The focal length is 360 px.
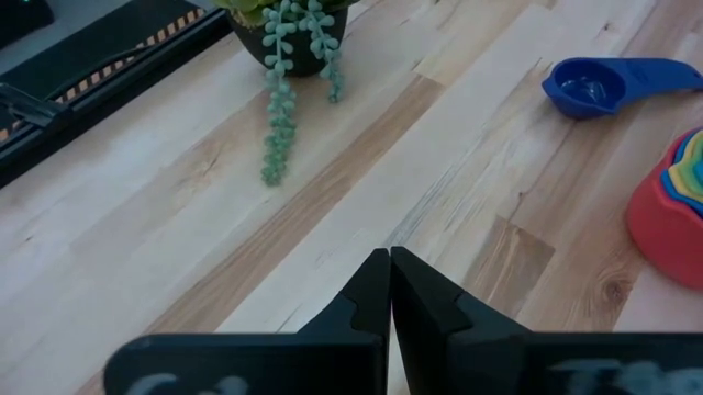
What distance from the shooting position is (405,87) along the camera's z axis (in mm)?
305

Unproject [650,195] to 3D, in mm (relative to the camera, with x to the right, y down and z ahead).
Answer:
(162, -3, 192)

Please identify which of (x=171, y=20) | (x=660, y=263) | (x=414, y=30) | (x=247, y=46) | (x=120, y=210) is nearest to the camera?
(x=660, y=263)

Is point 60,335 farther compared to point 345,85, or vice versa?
point 345,85

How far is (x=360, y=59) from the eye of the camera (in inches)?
12.94

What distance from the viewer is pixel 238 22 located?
0.903 feet

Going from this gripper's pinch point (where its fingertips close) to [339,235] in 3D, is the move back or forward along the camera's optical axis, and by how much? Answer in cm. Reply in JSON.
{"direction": "forward", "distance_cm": 12.9}

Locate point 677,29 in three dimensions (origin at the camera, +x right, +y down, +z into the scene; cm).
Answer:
(28.5, -15.3, 31.3)

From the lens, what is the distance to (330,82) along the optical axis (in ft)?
0.951

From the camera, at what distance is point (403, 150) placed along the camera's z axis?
27.0 centimetres

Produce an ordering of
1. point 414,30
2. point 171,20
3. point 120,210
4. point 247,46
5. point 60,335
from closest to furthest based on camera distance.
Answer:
point 60,335
point 120,210
point 247,46
point 414,30
point 171,20

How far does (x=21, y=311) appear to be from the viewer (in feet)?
0.758

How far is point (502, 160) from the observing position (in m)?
0.258

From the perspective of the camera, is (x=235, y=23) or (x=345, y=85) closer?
(x=235, y=23)

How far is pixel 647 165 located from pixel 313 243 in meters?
0.238

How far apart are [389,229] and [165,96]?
9.68 inches

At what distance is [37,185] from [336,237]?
0.251 meters

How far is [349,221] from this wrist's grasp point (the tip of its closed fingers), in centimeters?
13.5

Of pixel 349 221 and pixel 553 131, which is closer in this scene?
pixel 349 221

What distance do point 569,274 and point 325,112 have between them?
212 millimetres

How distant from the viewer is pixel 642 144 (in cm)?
25.5

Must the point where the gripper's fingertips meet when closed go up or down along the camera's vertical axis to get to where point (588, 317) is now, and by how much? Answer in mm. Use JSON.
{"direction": "down", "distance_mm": 47}

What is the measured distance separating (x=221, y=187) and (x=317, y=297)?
11.6 centimetres

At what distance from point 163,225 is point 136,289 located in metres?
0.047

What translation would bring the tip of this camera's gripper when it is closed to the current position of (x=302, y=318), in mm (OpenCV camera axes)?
(-41, 51, 103)

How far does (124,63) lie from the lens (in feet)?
1.105

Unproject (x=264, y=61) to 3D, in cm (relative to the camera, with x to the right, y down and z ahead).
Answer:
(-7.6, -11.6, 29.6)
